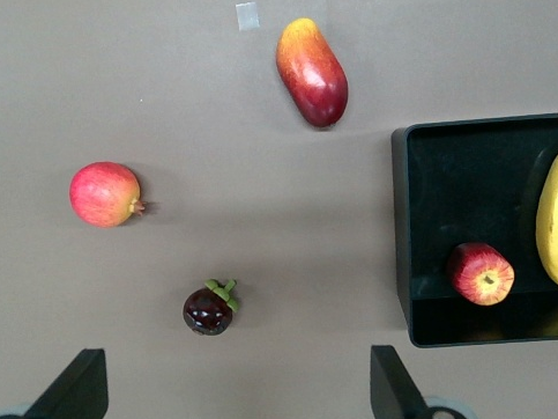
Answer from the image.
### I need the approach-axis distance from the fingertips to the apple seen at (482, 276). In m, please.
Approx. 0.338 m

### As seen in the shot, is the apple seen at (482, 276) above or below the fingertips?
Above

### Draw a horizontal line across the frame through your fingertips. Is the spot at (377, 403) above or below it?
Below

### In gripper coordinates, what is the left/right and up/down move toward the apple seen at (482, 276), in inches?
Right 9.9 in, down 2.7 in

